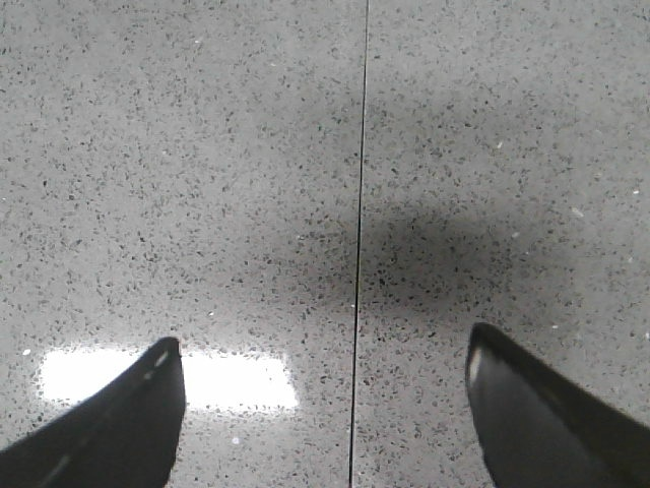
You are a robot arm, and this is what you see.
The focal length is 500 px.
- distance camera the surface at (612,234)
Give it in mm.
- That's 287 mm.
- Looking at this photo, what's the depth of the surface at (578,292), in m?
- I'd estimate 0.284 m.
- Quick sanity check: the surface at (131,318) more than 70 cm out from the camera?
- no
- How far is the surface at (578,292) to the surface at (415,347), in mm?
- Estimated: 97 mm.
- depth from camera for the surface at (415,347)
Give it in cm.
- Maybe 27.8 cm.
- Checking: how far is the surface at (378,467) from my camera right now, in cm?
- It's about 27.2 cm away.
